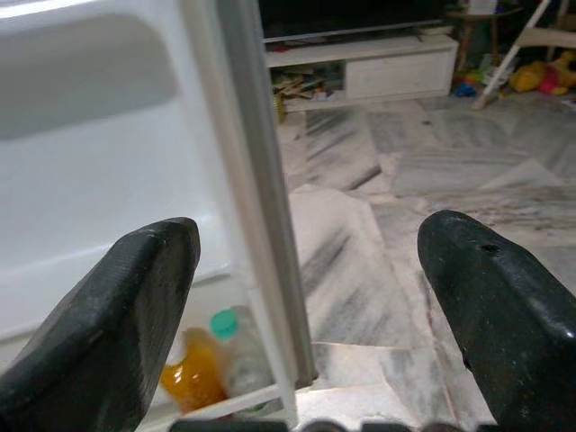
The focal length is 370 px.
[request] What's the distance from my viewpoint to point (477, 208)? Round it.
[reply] 126 cm
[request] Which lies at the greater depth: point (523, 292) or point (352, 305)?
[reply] Point (352, 305)
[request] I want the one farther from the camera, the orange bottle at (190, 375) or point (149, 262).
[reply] The orange bottle at (190, 375)
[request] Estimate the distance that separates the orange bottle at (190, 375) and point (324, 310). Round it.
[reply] 64 cm
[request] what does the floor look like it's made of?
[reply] grey and white marble
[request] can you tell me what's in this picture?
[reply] an open fridge door with bottles in its lower shelf, seen between two black gripper fingers, with a marble-floored room and a low white tv stand behind it.
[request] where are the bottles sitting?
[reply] in the fridge door's bottom shelf
